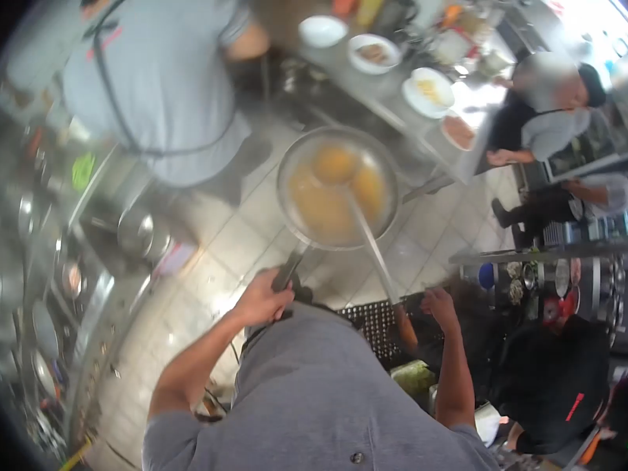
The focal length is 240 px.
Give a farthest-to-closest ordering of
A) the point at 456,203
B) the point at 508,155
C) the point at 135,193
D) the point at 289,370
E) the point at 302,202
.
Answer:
1. the point at 456,203
2. the point at 135,193
3. the point at 508,155
4. the point at 302,202
5. the point at 289,370

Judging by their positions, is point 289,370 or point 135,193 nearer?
point 289,370

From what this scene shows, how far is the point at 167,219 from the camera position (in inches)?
46.83

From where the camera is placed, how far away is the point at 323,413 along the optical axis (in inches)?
8.67

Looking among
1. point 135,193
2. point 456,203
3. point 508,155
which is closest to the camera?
point 508,155

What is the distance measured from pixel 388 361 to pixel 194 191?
5.490 ft

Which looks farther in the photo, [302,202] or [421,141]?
[421,141]

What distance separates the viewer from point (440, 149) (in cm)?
70.4

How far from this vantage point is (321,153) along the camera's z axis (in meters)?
0.57

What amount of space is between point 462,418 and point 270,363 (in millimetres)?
383

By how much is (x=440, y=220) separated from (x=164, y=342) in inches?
85.93

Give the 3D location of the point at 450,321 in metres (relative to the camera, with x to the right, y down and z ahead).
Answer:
(0.330, 0.213, 0.498)

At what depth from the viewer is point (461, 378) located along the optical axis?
0.38 meters

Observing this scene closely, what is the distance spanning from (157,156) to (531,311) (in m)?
1.93

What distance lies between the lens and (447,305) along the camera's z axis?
536 mm

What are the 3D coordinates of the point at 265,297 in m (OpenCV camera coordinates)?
(-0.087, 0.111, 0.418)

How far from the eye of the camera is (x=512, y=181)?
65.18 inches

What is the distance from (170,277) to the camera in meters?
1.35

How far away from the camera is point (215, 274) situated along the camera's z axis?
1.47 metres

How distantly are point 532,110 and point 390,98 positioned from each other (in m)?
0.62

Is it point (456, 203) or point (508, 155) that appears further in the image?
point (456, 203)

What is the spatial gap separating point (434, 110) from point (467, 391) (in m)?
0.83

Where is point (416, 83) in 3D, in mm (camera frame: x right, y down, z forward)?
(344, -525, 658)
